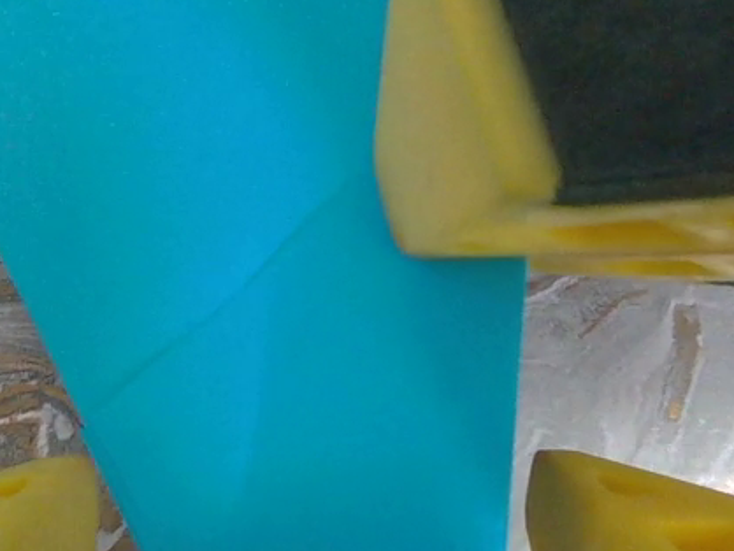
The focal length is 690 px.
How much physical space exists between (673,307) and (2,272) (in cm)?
13.6

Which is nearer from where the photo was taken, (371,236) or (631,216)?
(631,216)

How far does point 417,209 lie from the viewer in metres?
0.07

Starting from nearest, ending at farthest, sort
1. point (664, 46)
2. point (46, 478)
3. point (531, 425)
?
point (664, 46), point (46, 478), point (531, 425)

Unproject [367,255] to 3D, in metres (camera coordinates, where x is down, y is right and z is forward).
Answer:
(-0.003, 0.000, 0.087)

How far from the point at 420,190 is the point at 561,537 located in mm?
46

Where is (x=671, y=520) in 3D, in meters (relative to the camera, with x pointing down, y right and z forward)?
(0.025, 0.031, 0.074)

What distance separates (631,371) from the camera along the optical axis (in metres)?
0.14

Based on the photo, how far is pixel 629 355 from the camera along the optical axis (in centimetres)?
14.3

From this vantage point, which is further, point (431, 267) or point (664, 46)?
point (431, 267)

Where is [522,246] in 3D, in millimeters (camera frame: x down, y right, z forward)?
(-3, 14, 64)

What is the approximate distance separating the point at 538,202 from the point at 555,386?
0.316 feet

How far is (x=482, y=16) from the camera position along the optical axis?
5.3cm

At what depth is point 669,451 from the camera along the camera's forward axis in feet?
0.45

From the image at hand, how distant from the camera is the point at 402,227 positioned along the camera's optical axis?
0.266ft

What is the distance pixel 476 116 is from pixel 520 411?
3.68 inches

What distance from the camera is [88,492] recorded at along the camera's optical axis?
88 mm

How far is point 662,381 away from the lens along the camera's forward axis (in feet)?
0.47

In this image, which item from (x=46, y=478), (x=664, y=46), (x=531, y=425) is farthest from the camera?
(x=531, y=425)

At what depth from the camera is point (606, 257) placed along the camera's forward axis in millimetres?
66
